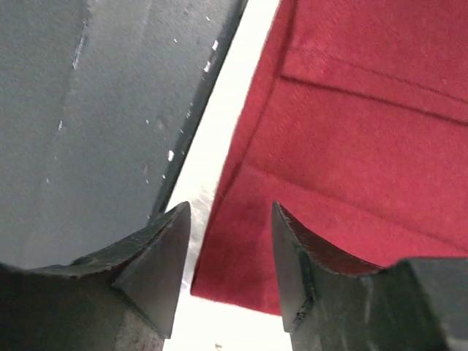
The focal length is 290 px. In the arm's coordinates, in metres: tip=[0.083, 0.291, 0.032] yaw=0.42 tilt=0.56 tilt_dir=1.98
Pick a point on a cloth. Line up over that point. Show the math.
Cloth: at (352, 133)
Spot straight below the gripper: (230, 195)
Gap right in the picture ≈ 0.066 m
Gap up in the picture ≈ 0.036 m
Picture right, in the arm's axes = (cos(yaw), sin(yaw)) = (cos(0.42), sin(0.42)) = (0.913, 0.408)
Picture up, in the arm's axes = (-sin(yaw), cos(yaw)) = (-0.408, 0.913)
Move = gap right · picture right + gap up · picture up = 0.066 · (0.913, 0.408) + 0.036 · (-0.408, 0.913) = (0.046, 0.060) m
Target = tip + move = (0.083, 0.291) + (0.046, 0.060) = (0.129, 0.351) m
Length of the move = √(0.046² + 0.060²) = 0.076 m
Lined up before the move (within 0.02 m)? 0.076 ≥ 0.02, so no
